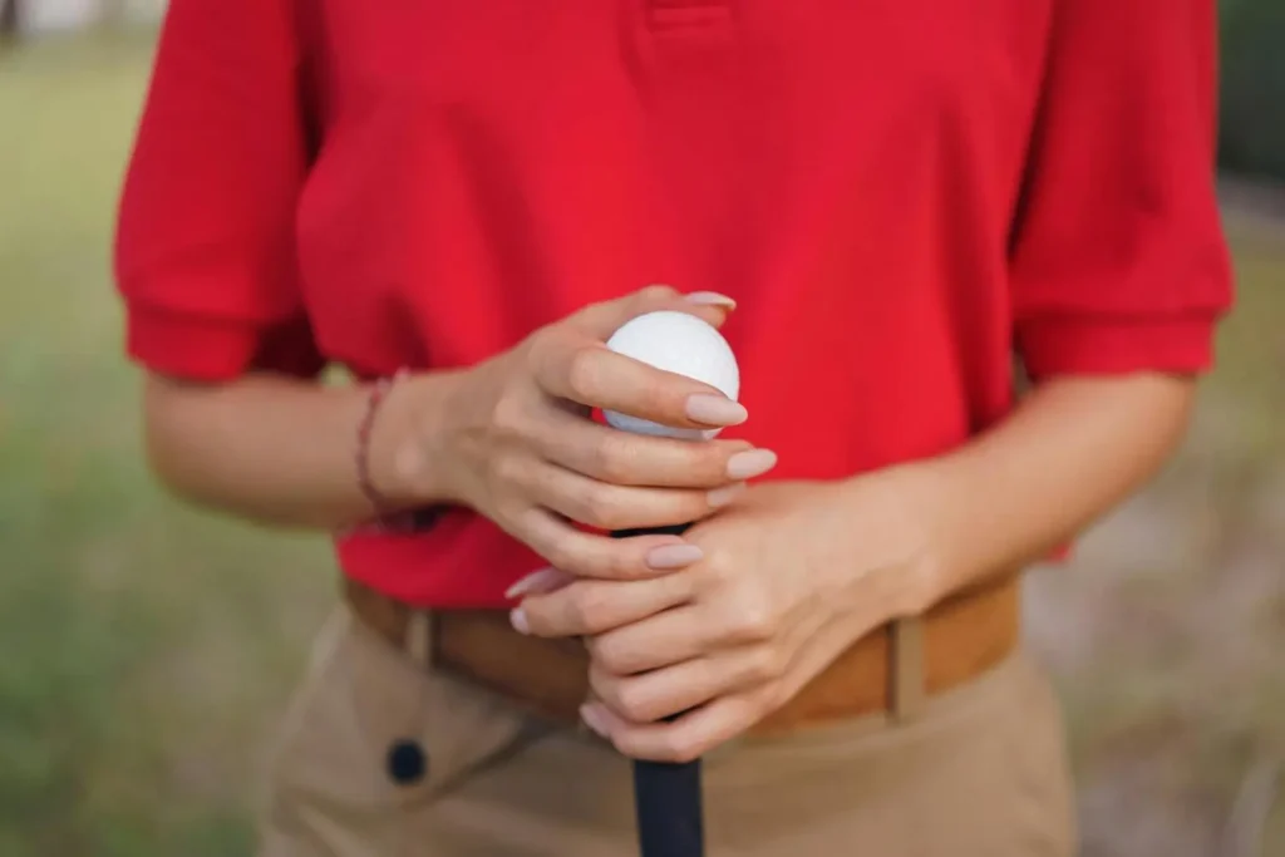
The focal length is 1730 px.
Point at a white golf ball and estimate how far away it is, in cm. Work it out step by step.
Pixel: (678, 359)
Edges: (655, 313), (708, 438)
Span in the image = sqrt((708 - 655)**2 + (438 - 313)**2) = 136 px
Physical span ~ 4.4 cm
Depth = focal length * physical span / span in the image = 1730 * 4.4 / 136 = 56.0 cm
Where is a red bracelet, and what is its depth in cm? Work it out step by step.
Pixel: (365, 442)
Edges: (375, 515), (380, 378)
Span in the image = sqrt((380 - 375)**2 + (515 - 378)**2) = 137 px
Physical span ~ 5.4 cm
Depth = focal length * physical span / span in the image = 1730 * 5.4 / 137 = 68.2 cm
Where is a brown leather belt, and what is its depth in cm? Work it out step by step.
Pixel: (817, 703)
Edges: (350, 605), (1003, 656)
Span in the image = sqrt((1003 - 350)**2 + (656 - 605)**2) = 655 px
Physical span ~ 26.2 cm
Depth = focal length * physical span / span in the image = 1730 * 26.2 / 655 = 69.2 cm
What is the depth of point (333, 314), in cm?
68.8
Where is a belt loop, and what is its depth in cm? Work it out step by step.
Pixel: (906, 668)
Edges: (905, 719), (907, 617)
Span in the image = sqrt((907 - 905)**2 + (719 - 617)**2) = 102 px
Physical span ~ 4.1 cm
Depth = focal length * physical span / span in the image = 1730 * 4.1 / 102 = 69.5 cm
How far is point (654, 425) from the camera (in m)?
0.564
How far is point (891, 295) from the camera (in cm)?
66.5
